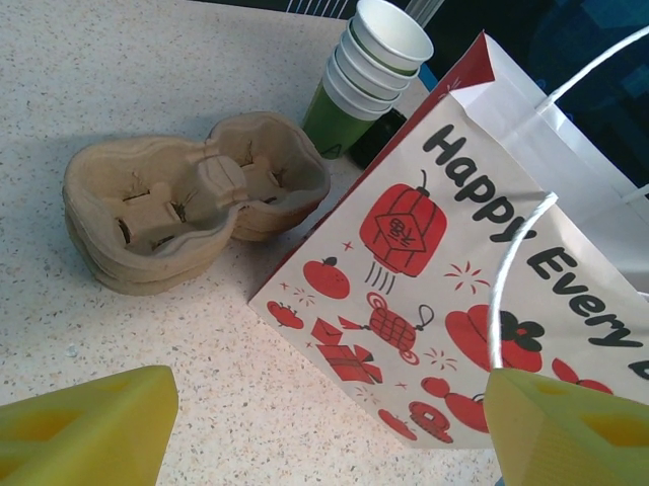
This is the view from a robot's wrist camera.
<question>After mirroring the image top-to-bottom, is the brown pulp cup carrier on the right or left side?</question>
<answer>left</answer>
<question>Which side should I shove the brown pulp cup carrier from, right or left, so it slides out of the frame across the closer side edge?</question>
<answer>right</answer>
